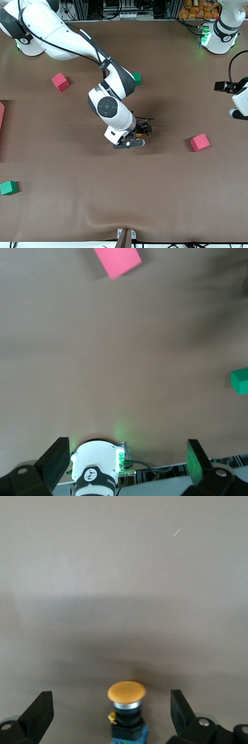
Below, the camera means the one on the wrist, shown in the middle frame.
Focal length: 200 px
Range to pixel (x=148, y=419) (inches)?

25.0 in

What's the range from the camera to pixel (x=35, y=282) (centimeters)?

40.0 cm

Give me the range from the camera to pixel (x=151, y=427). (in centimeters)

66.0 cm

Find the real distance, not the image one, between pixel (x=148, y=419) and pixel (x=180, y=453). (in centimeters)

25.5 cm

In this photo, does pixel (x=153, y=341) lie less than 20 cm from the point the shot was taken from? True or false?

False

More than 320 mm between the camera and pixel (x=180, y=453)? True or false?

True

